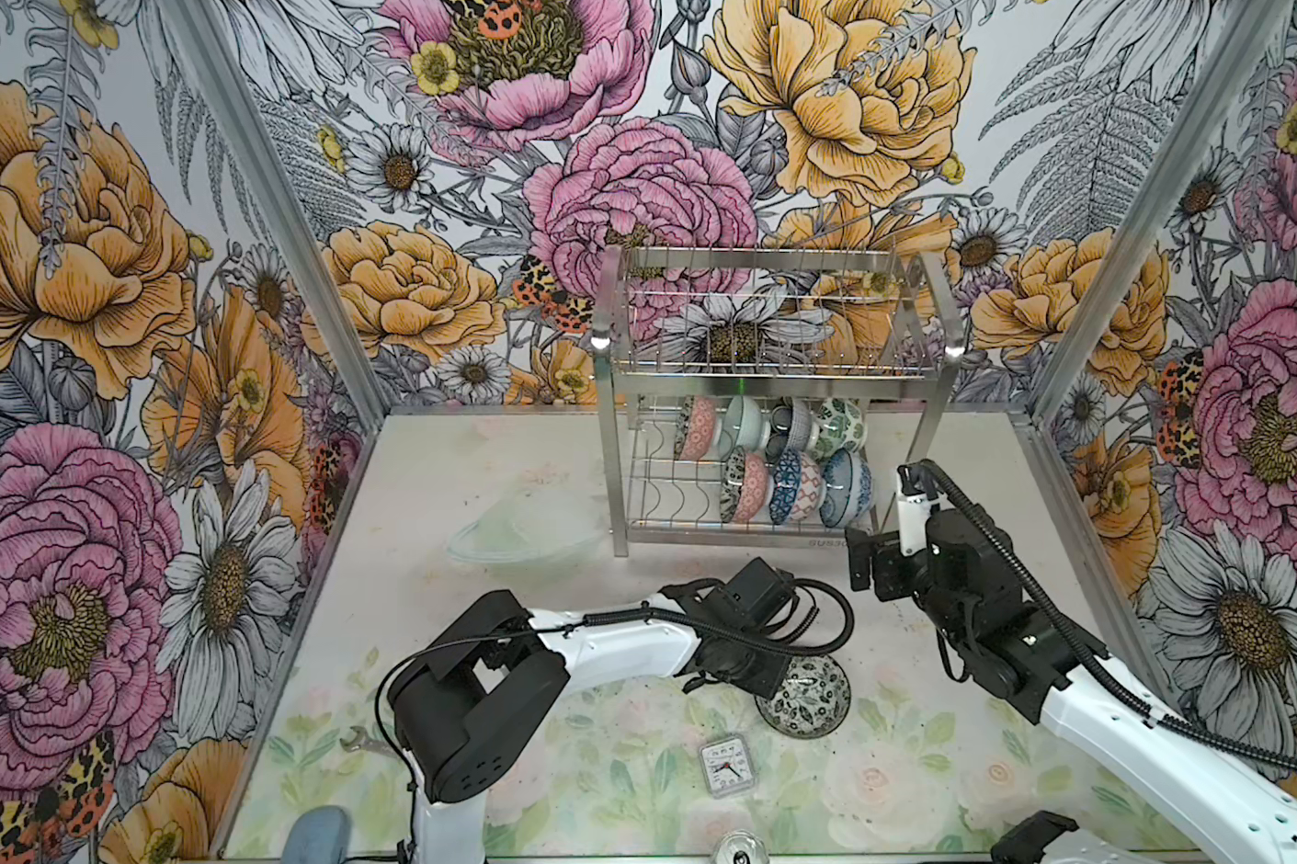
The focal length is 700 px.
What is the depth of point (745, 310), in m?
1.11
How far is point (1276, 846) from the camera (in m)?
0.43
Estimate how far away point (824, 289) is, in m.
1.08
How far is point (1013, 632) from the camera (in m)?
0.57
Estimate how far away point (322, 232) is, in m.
1.00
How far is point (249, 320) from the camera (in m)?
0.91
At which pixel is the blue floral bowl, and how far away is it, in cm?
(848, 486), 97.3 cm
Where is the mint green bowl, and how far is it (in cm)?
(743, 425), 104.7 cm
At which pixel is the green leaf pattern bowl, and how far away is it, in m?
(836, 425), 1.137 m
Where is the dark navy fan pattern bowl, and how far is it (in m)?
(790, 424), 1.048 m
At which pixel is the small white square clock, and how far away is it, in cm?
(729, 767), 82.7 cm
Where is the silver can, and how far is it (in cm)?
(742, 862), 65.5 cm
